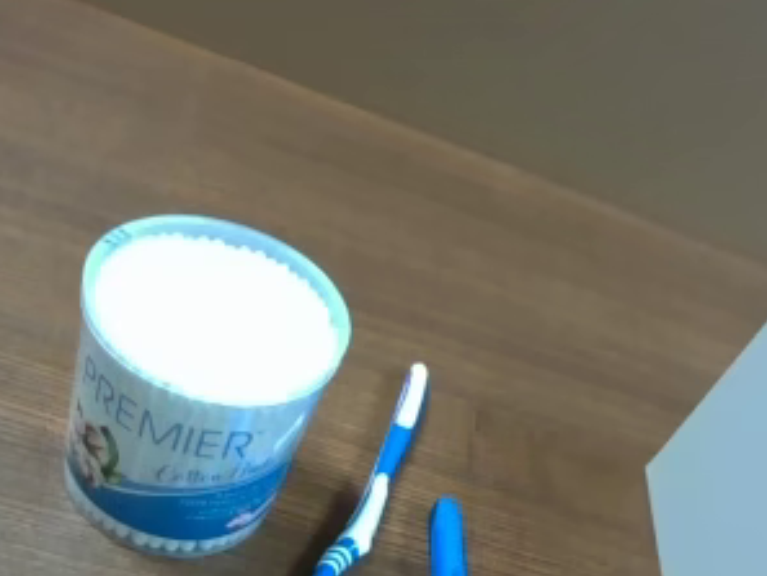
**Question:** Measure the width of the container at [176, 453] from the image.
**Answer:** It measures about 6.7 centimetres.

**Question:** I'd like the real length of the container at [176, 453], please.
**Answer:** Approximately 10.8 centimetres.

